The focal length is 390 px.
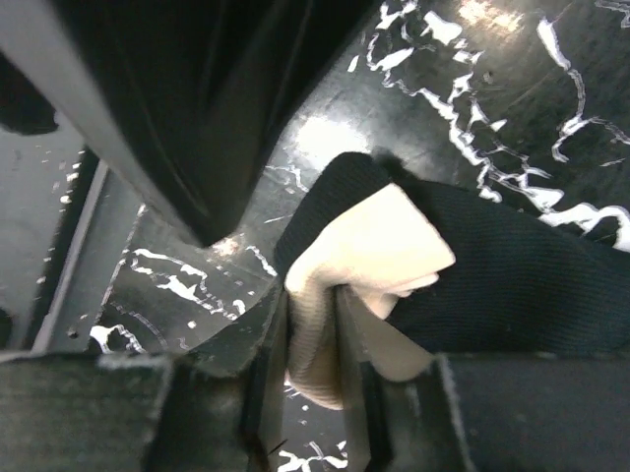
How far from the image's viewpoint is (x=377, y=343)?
0.086m

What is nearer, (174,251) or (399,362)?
(399,362)

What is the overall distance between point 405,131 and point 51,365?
14.7 cm

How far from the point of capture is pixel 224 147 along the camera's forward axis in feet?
0.201

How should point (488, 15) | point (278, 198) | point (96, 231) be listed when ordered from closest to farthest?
point (488, 15) < point (278, 198) < point (96, 231)

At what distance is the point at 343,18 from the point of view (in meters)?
0.062

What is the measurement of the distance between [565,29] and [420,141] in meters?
0.061

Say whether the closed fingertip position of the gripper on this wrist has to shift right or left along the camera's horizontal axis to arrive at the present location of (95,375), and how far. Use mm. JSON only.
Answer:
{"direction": "left", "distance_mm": 18}

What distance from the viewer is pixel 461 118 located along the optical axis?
0.150 meters

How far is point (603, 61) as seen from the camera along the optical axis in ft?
0.438

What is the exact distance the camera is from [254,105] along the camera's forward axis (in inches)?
2.43

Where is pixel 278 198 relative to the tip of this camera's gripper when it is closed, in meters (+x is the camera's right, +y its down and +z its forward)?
(-0.017, -0.039, 0.029)

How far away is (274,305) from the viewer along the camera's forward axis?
115mm

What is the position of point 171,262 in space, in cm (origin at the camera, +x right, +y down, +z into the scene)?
(-7.7, 1.2, 20.2)

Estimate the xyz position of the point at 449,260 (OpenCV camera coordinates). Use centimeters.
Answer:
(4.4, 0.7, 13.1)

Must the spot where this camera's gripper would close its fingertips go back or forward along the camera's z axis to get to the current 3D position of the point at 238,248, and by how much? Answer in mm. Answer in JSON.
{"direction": "forward", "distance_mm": 40}

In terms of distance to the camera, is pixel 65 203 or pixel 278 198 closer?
pixel 278 198

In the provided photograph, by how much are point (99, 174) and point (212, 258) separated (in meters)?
0.086

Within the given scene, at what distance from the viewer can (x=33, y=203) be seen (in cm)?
21.8

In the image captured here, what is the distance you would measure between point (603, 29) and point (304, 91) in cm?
12.6

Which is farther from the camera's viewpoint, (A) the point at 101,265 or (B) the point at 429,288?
(A) the point at 101,265

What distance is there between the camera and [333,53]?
0.216 feet

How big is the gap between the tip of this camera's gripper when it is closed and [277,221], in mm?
46

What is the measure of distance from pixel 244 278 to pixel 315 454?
10.1 cm

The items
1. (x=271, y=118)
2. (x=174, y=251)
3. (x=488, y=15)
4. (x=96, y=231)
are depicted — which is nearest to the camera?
(x=271, y=118)

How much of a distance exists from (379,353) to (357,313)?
1.09 inches

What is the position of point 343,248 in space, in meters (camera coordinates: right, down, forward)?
(0.008, 0.003, 0.124)
